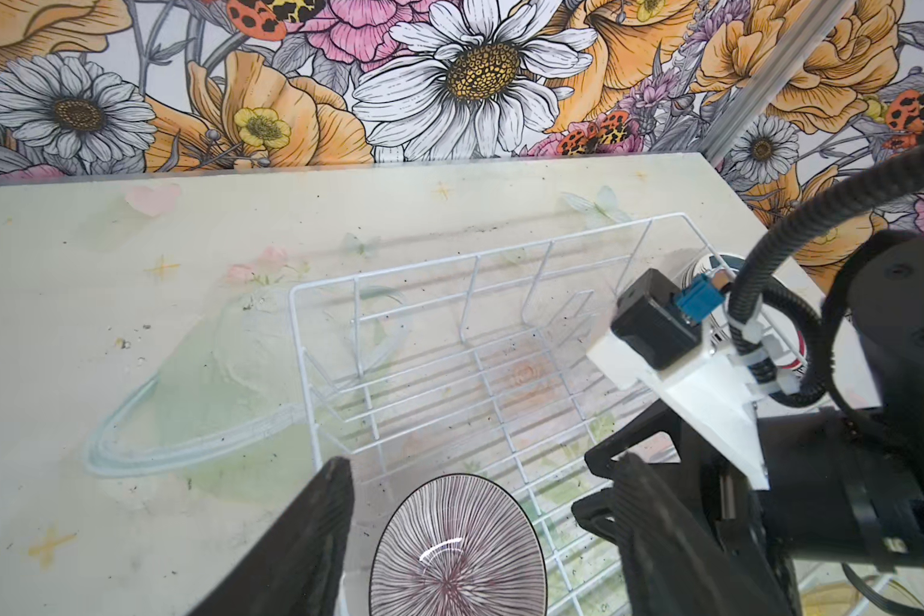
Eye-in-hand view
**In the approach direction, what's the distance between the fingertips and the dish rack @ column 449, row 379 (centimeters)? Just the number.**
25

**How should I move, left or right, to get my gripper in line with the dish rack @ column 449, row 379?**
left

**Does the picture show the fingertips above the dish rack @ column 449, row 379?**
no

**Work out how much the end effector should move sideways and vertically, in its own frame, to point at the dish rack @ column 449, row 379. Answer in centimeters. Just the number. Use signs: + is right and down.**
(-3, 21)

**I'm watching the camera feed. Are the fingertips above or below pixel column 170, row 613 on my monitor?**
above

